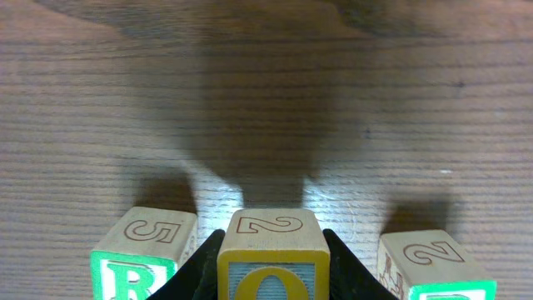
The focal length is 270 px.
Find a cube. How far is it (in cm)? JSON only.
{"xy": [272, 261], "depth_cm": 7.3}
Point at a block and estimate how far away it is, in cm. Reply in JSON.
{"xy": [428, 270], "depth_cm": 10.1}
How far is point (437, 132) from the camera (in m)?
0.108
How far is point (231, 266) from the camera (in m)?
0.074
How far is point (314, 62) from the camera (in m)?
0.101
